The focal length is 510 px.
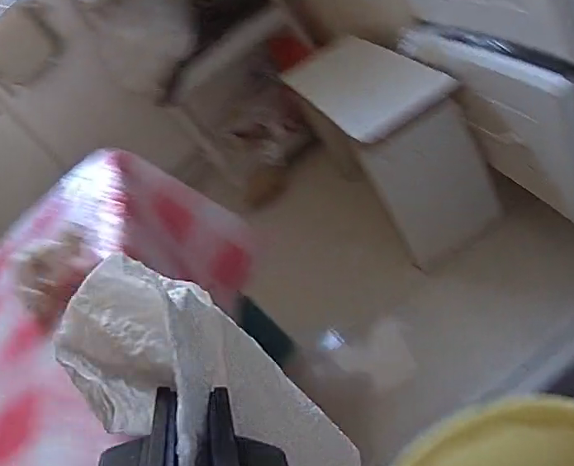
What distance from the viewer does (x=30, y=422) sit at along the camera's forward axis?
28.7cm

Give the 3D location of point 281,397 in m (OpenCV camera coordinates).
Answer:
(-0.001, 0.045, 0.137)

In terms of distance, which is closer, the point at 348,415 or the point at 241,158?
the point at 348,415

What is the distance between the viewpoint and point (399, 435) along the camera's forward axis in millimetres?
611

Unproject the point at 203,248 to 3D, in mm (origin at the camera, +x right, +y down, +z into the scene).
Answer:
(-106, 20, 641)

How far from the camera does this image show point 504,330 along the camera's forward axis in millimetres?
639

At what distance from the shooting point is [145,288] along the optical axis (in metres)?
0.122

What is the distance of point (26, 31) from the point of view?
1.018 meters

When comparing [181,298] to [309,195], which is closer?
[181,298]

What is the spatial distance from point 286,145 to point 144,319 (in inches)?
43.75

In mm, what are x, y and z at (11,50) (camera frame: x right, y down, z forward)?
(-627, -453, 1024)

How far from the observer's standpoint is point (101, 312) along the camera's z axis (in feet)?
0.394

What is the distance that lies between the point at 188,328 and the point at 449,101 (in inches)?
24.87

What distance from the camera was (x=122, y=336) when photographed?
0.385 ft

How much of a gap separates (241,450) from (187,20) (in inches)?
43.27

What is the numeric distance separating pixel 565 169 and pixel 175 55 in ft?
2.613

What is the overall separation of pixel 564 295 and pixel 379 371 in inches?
11.31

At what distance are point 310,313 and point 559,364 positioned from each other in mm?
428

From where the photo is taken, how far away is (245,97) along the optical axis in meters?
1.292

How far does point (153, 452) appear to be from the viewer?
3.33 inches

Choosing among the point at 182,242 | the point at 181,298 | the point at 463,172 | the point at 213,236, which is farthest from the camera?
the point at 463,172

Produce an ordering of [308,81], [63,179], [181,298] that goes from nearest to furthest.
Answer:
[181,298], [308,81], [63,179]

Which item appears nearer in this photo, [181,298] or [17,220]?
[181,298]
